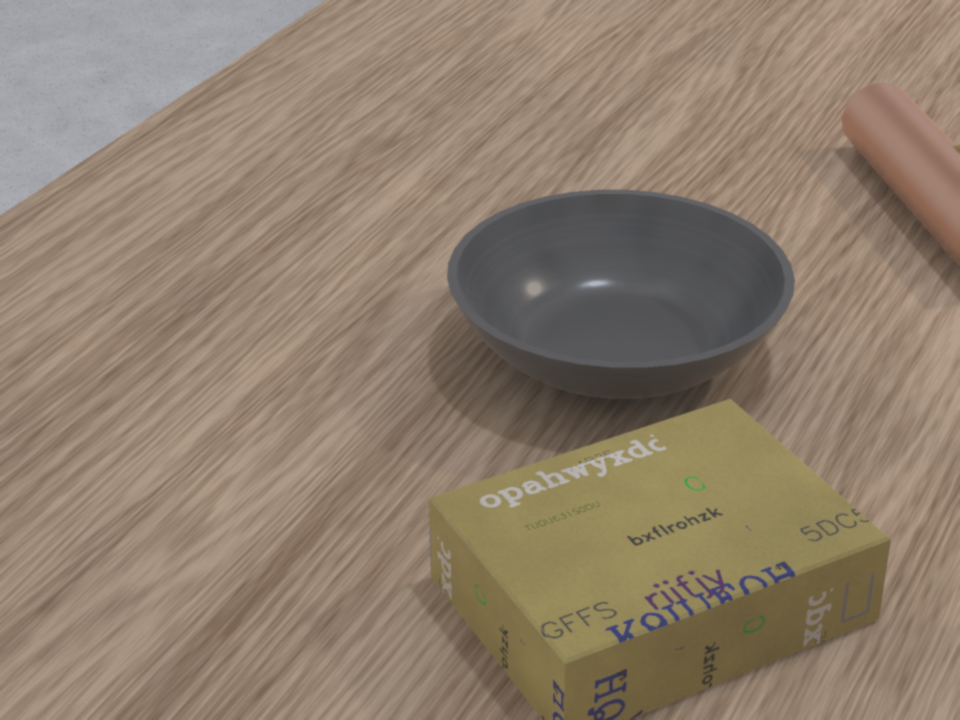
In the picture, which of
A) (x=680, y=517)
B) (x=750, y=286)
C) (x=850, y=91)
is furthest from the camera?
(x=850, y=91)

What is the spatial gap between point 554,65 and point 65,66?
1.854m

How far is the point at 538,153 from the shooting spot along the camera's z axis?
2.235ft

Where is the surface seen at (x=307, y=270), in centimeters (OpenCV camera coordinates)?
(-5.8, -3.0, 61.1)

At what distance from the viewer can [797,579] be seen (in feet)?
1.433

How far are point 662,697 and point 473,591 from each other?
0.054 meters

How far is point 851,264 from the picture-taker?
61.1cm

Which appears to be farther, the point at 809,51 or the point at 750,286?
the point at 809,51

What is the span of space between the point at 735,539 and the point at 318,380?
0.162 metres

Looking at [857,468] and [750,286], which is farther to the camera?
[750,286]

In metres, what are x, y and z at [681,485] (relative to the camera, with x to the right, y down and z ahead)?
(0.052, 0.032, 0.465)

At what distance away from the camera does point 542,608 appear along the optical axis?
1.396 feet

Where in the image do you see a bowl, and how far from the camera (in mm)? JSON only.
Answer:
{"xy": [620, 290], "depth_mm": 589}

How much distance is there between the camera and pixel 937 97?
2.358 ft

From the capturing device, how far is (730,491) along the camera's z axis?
0.462 meters

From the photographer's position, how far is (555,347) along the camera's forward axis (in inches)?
22.14

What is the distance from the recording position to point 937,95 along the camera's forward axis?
72.0 cm

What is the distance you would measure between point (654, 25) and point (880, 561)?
385 mm
